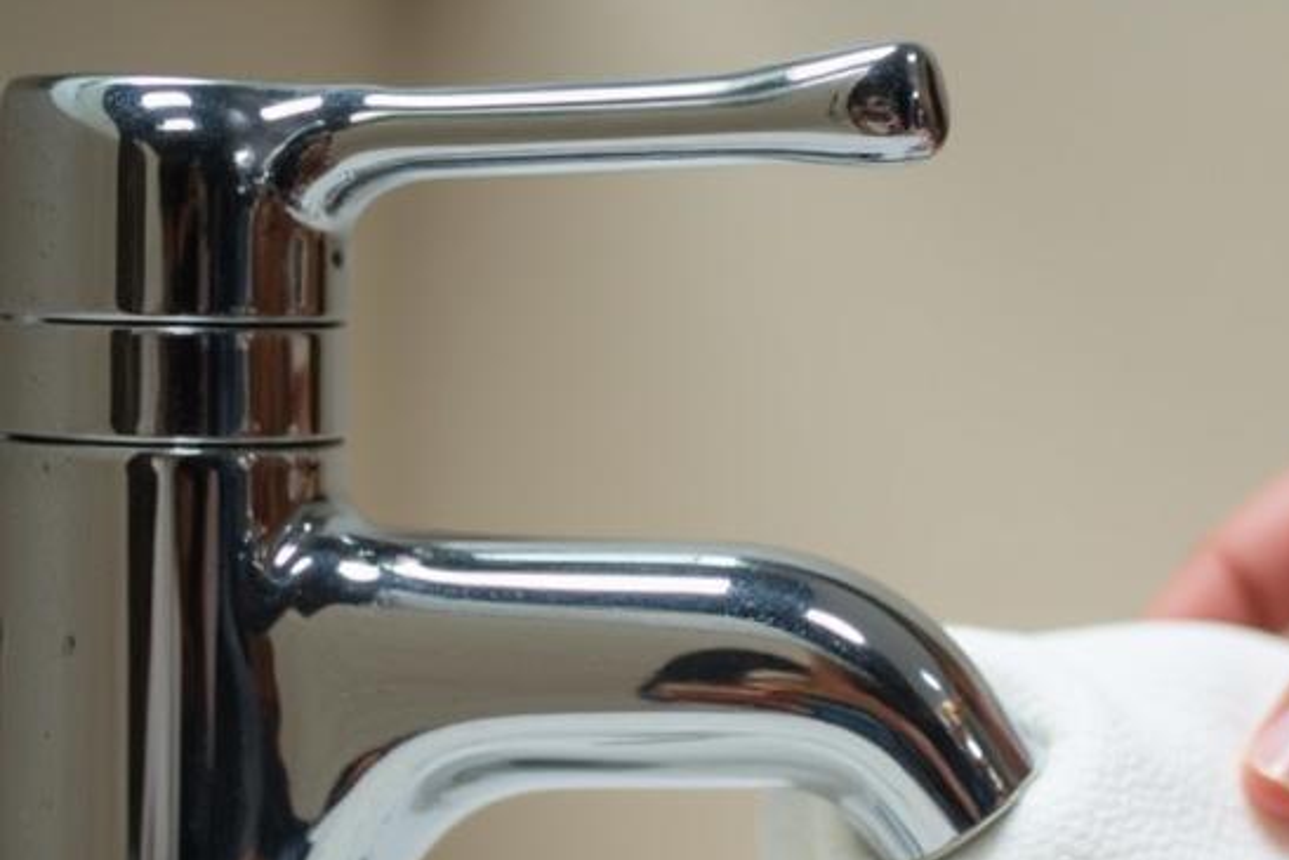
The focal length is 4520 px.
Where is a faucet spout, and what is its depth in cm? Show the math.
Location: (623, 684)
Edge pixels: (283, 649), (1014, 736)
Size in the image = sqrt((1014 - 283)^2 + (736 - 649)^2) = 736 px
Real size ≈ 10.0 cm
Distance = focal length * real size / size in the image = 4520 * 10.0 / 736 = 61.4 cm
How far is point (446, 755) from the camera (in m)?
0.619
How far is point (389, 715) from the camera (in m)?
0.614
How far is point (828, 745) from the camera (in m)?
0.614
